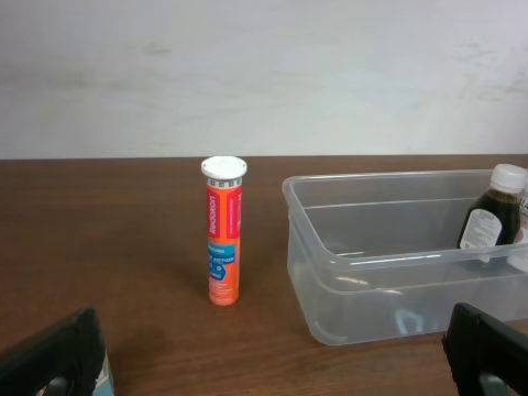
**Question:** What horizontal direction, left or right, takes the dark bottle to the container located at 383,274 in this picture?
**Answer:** Left.

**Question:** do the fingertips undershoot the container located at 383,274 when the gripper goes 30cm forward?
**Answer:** No.

